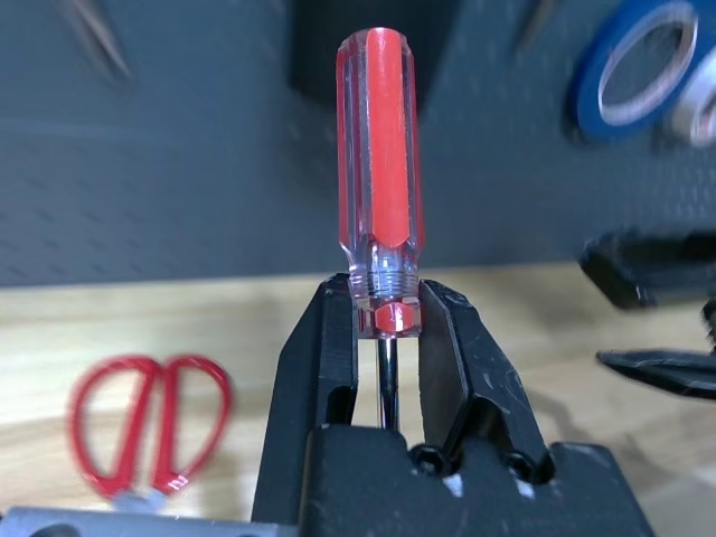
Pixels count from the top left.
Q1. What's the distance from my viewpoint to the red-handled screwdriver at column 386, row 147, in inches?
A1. ~4.8 in.

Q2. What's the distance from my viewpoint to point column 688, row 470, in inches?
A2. ~12.3 in.

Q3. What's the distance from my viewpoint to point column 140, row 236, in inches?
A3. ~11.6 in.

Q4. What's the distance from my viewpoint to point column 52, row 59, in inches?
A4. ~8.3 in.

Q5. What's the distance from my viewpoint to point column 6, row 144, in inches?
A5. ~9.0 in.

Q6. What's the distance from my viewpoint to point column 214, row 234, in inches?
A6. ~12.4 in.

